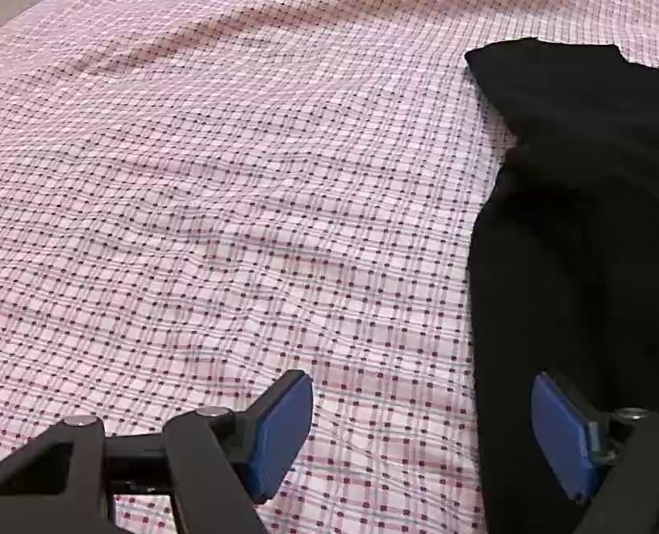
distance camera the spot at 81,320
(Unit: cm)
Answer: Close to 25.1 cm.
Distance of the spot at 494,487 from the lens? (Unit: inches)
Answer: The camera is 7.3 in from the spot at 494,487.
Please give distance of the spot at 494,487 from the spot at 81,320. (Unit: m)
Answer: It's about 0.183 m.
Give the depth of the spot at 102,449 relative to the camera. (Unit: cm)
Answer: It's 9.2 cm away.
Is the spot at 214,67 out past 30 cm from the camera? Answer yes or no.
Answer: Yes
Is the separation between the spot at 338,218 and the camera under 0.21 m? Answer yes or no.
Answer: No
